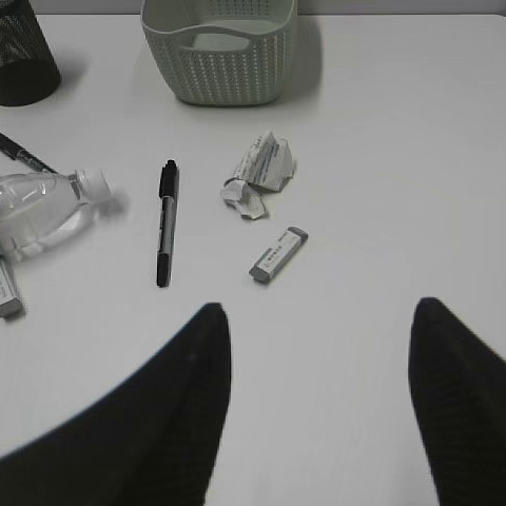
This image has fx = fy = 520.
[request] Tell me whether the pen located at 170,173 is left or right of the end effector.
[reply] left
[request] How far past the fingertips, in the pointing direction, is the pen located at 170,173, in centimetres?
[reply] roughly 36.0cm
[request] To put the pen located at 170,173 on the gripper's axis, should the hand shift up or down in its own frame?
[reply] down
